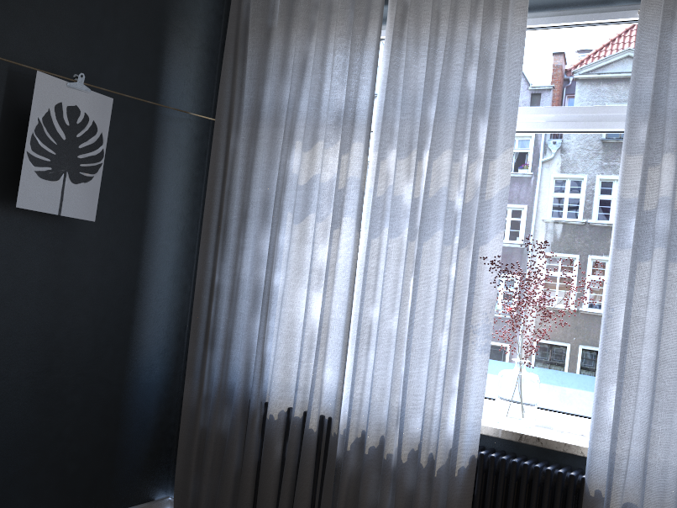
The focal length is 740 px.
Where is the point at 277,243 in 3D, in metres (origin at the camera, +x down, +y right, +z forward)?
(-0.05, -0.30, 3.67)

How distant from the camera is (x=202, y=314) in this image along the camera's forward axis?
3.85 m

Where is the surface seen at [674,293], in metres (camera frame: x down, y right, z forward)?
(0.14, 1.20, 2.64)

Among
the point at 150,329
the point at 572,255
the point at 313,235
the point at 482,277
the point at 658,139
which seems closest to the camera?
the point at 658,139

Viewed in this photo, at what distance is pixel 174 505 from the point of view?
3822mm

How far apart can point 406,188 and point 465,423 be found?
1.03 m

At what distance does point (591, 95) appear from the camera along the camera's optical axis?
3280 millimetres

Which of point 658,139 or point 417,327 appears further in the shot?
point 417,327

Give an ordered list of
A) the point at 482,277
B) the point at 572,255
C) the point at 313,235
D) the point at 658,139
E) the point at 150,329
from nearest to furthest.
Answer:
the point at 658,139 < the point at 482,277 < the point at 572,255 < the point at 313,235 < the point at 150,329

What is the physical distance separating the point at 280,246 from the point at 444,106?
106cm

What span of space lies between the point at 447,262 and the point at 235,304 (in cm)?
120

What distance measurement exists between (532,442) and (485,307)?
23.1 inches

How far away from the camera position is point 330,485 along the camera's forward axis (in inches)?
131

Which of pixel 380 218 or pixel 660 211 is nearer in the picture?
pixel 660 211

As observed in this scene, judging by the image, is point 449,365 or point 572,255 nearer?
point 449,365

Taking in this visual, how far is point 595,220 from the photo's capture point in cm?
323

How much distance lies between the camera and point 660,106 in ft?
8.91

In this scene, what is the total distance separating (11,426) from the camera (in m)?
3.24

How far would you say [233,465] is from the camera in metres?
3.66

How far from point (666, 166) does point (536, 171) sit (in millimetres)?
722

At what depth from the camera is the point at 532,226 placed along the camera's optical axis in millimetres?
3371

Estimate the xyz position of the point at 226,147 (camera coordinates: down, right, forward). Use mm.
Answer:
(-545, -575, 3845)

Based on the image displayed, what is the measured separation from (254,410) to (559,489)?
1.48m
